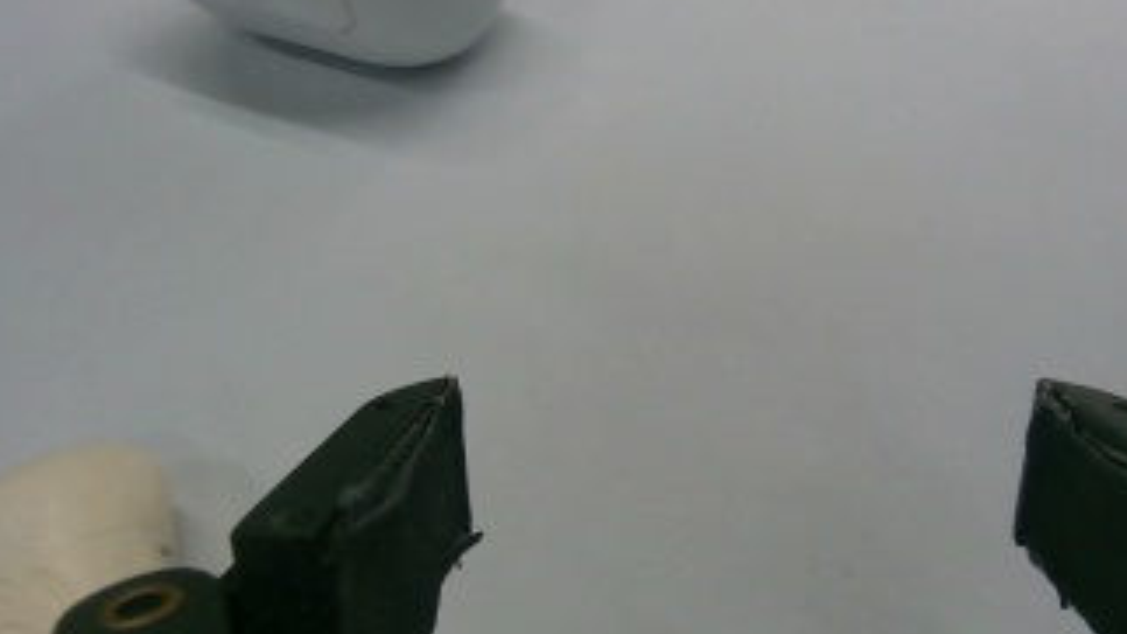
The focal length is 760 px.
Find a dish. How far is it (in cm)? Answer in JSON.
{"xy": [351, 1], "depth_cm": 23.2}
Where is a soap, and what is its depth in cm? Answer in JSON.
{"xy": [33, 548], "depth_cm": 14.3}
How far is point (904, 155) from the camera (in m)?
0.26
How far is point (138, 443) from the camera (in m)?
0.19
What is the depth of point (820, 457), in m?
0.19
